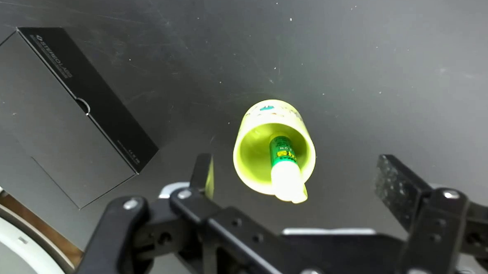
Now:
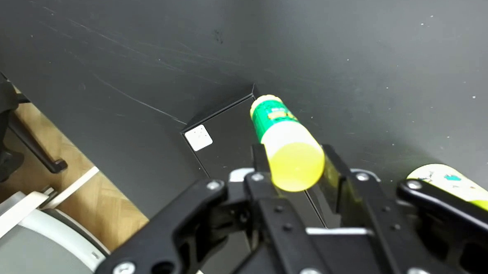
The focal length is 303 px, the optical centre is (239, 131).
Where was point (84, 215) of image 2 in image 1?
hidden
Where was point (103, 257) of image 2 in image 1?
[31, 242]
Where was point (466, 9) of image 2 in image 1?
out of view
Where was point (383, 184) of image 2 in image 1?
[222, 127]
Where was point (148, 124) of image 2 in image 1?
out of view
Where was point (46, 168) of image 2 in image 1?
out of view
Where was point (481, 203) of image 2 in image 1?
[267, 126]
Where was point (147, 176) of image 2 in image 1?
out of view
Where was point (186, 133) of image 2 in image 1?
out of view
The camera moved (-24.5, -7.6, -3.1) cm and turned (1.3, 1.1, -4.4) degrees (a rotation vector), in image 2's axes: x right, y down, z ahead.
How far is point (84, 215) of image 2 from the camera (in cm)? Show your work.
In image 1: hidden, so can't triangulate
Depth ~ 145.5 cm
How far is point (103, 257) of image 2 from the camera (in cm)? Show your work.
In image 1: (31, 242)
Lens distortion: small
With the camera's turn undone = (31, 242) rotated by (-1.3, -1.1, 4.4) degrees = (12, 235)
Shift in x = 12 - 103 = -91 px
Pixels from centre = 12 - 239 = -227 px
Depth = (focal length * move right - pixels from centre * move ahead) / shift = (303 * (-24.5) - (-227) * (-3.1)) / (-91) = (-7423.5 - 703.7) / (-91) = -8127.2 / (-91) = 89.3 cm
